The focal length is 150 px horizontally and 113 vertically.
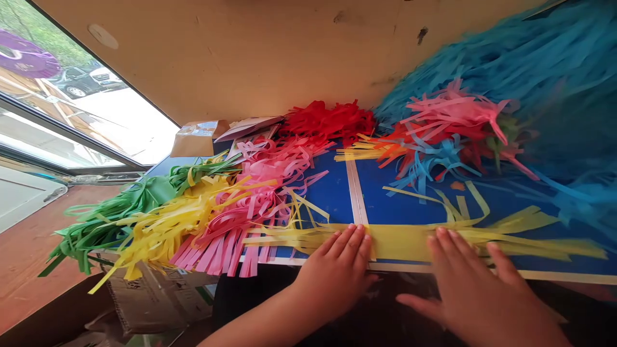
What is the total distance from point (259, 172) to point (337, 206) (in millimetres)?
193

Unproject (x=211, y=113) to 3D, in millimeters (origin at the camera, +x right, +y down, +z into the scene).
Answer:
(-412, -326, 619)

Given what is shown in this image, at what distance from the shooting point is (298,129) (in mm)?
461

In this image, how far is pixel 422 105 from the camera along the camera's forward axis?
1.042 feet

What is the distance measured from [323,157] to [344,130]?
12.7 cm

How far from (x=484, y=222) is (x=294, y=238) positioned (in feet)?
0.907

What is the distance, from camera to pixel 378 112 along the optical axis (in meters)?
0.438

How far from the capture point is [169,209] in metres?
0.325

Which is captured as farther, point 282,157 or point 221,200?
point 282,157

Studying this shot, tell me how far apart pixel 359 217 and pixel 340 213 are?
33 millimetres

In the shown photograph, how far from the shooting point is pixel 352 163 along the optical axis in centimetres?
36.2

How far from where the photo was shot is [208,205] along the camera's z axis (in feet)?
0.935

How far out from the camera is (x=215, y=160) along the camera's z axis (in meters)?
0.426

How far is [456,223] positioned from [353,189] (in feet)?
0.534

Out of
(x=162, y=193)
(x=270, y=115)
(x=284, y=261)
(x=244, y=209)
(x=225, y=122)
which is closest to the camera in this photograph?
(x=284, y=261)

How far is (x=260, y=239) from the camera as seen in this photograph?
0.253m

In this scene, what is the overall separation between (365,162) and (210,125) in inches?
19.75

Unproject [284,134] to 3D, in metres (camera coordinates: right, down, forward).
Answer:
(-0.092, -0.169, 0.506)

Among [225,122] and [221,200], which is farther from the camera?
[225,122]

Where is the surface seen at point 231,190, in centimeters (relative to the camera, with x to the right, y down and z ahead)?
(-16.1, 4.4, 30.4)

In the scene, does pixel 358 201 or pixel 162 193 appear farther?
pixel 162 193

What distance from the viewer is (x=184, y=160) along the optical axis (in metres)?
0.477

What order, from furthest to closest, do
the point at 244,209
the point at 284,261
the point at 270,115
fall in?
1. the point at 270,115
2. the point at 244,209
3. the point at 284,261
